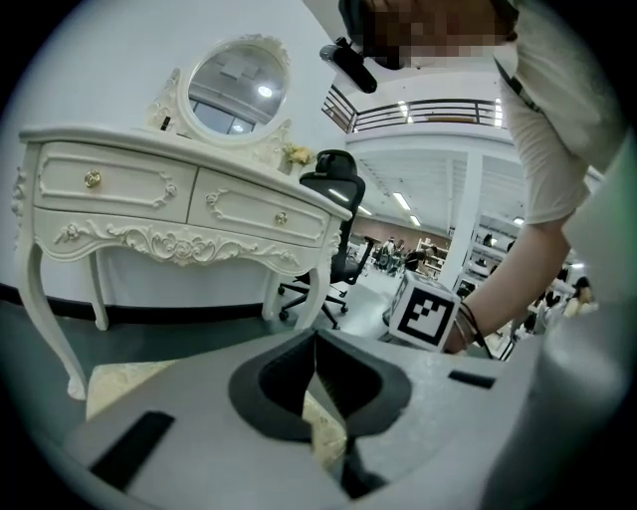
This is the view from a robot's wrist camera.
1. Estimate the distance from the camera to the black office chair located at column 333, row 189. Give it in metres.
0.78
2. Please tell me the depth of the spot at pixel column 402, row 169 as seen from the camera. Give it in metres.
2.82
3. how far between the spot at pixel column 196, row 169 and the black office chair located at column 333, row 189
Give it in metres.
0.68
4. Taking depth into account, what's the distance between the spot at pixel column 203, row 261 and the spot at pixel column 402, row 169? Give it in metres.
3.82
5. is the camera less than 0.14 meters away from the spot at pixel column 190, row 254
No.
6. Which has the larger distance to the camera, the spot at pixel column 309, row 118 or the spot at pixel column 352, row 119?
spot at pixel column 352, row 119
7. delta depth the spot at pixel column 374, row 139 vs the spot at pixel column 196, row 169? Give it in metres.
2.09
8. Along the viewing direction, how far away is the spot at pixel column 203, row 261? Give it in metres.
0.29
